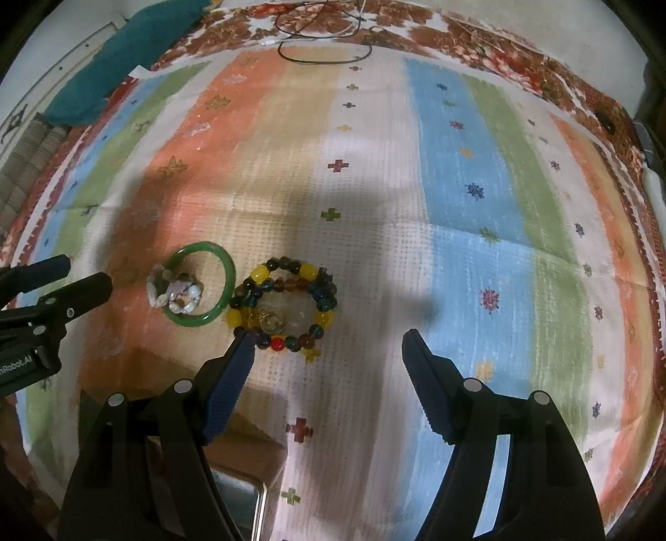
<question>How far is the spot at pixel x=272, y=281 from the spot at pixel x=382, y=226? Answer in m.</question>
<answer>~0.099m</answer>
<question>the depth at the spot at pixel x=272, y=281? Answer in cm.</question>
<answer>Looks like 19.3cm.</answer>
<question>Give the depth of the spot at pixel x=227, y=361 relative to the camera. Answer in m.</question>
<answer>Estimated at 0.088m.</answer>
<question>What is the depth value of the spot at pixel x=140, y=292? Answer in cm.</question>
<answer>18.4cm or so.</answer>
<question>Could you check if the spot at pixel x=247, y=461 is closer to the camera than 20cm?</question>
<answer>Yes.</answer>
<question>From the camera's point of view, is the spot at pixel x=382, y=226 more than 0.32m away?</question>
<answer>No.</answer>
